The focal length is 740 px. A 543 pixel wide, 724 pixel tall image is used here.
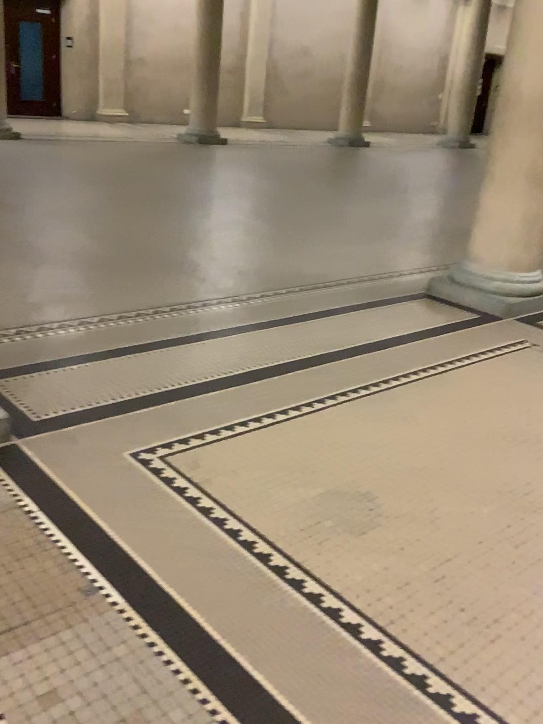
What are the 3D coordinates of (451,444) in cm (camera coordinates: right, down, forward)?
(79, 36, 325)

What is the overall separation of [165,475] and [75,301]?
2.18 meters

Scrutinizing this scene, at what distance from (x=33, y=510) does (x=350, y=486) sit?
116cm

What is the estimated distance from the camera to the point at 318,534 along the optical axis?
8.30 ft

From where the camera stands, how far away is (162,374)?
370 centimetres

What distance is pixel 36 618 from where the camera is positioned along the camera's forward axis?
2.02m

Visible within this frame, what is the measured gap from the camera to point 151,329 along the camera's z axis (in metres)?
4.33

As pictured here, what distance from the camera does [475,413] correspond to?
3.58 m

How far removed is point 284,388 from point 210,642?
5.89 feet

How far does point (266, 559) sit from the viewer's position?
238 centimetres

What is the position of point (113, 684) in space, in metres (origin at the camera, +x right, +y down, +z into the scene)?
(-0.39, 0.80, 1.84)

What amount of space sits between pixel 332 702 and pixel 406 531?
854 millimetres

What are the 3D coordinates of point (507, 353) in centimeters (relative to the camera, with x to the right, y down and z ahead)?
(141, -5, 442)

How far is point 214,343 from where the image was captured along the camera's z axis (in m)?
4.20

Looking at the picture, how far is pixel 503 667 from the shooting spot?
200 centimetres

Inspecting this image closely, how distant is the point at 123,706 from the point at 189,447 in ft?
4.35

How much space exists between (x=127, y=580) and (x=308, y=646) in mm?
580

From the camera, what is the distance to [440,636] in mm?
2096
